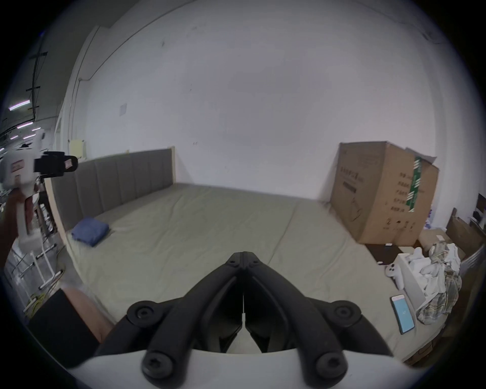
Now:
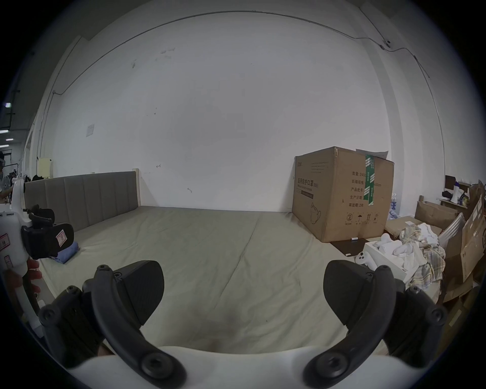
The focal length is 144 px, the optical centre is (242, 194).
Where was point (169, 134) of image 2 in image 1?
[205, 111]
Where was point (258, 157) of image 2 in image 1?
[300, 140]
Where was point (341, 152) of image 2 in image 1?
[392, 149]
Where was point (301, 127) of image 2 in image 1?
[347, 111]
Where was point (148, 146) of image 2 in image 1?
[183, 123]
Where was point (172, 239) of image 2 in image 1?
[206, 223]
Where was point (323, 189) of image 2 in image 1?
[368, 186]
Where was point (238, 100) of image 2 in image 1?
[279, 77]
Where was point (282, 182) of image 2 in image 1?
[324, 169]
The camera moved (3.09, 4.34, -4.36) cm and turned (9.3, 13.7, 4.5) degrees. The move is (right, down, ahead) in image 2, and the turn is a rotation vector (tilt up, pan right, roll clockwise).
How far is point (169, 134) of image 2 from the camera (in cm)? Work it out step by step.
Match in image 1: (205, 111)
Lens distortion: too large to triangulate
Depth by eye ~ 117.3 cm
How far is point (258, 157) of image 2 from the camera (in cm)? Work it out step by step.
Match in image 1: (300, 140)
Lens distortion: too large to triangulate
Depth by eye ~ 120.2 cm
